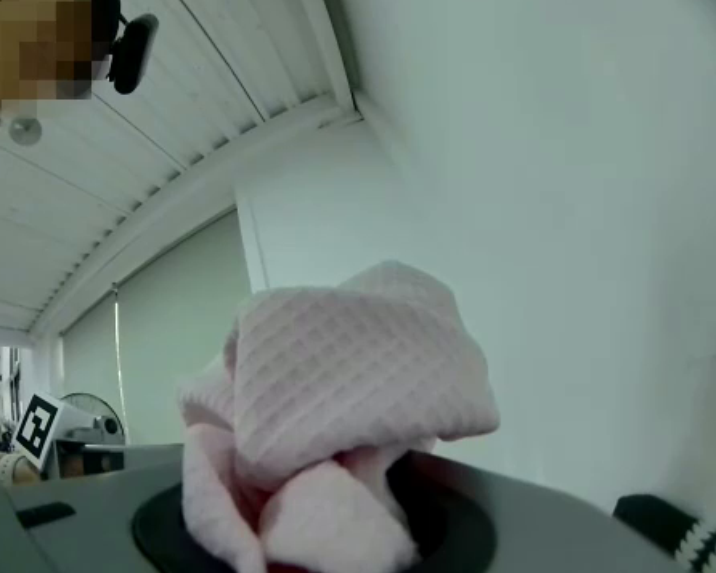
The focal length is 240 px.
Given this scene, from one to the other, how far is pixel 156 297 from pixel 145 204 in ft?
2.60

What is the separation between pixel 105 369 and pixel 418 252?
9.237 ft

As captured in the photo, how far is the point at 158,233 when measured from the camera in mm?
1574

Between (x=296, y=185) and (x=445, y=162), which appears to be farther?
(x=296, y=185)

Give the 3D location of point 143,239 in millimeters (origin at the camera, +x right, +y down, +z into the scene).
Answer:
(-1714, -456, 1532)

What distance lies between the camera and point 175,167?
1459 millimetres

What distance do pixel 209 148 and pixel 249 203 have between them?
2.054 feet

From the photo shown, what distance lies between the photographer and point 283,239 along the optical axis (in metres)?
1.32

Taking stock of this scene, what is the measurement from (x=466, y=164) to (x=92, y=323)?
10.829 feet

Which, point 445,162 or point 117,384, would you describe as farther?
point 117,384

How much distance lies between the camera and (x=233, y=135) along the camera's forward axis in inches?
59.39

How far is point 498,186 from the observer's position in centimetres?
63.7

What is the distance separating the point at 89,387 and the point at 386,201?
10.480ft

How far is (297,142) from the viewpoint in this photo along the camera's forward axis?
60.63 inches

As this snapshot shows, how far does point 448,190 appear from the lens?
929 mm

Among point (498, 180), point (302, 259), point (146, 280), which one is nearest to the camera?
point (498, 180)

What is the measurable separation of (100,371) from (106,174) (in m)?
1.84

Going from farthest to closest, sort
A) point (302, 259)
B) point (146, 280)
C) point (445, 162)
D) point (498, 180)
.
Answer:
point (146, 280)
point (302, 259)
point (445, 162)
point (498, 180)

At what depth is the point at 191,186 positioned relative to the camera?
4.761 feet

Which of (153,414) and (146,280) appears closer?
(153,414)

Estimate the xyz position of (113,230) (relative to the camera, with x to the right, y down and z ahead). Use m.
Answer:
(-2.106, -0.604, 1.503)

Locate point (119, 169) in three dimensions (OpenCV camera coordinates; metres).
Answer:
(-1.623, -0.933, 1.180)

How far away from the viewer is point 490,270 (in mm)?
813
